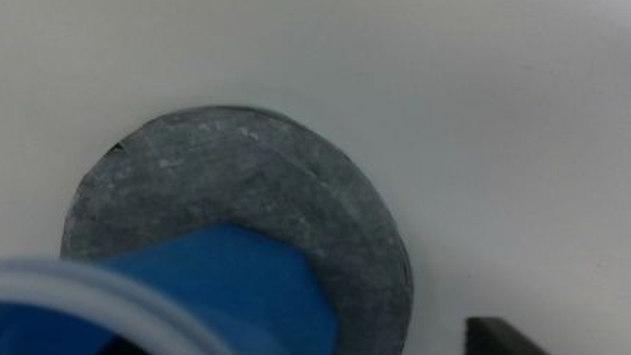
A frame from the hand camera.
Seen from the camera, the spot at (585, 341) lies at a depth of 14.8 centimetres.
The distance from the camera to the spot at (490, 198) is 14.5 centimetres.
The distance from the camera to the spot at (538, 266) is 14.6 centimetres.
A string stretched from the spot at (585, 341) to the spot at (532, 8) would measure 7.3 centimetres.
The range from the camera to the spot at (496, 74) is 14.0 centimetres.
